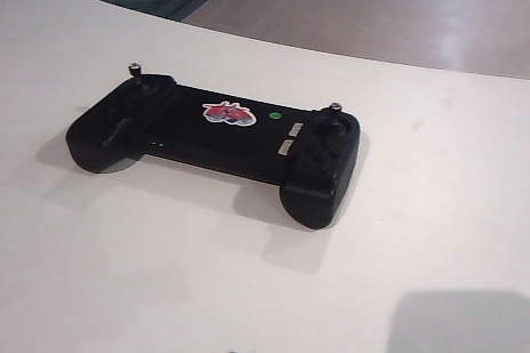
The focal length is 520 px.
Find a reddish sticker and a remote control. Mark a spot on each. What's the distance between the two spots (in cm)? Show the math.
Reddish sticker: pixel (226, 112), depth ≈ 43.8 cm
Remote control: pixel (299, 150), depth ≈ 38.3 cm
Difference across the image ≈ 6.9 cm
Depth difference = 43.8 − 38.3 = 5.5 cm
Straight-line distance = √(difference across the image² + depth difference²) = √(6.9² + 5.5²) = 8.8 cm
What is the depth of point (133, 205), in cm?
39.0
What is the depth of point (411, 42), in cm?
226.0
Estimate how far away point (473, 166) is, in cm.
42.9
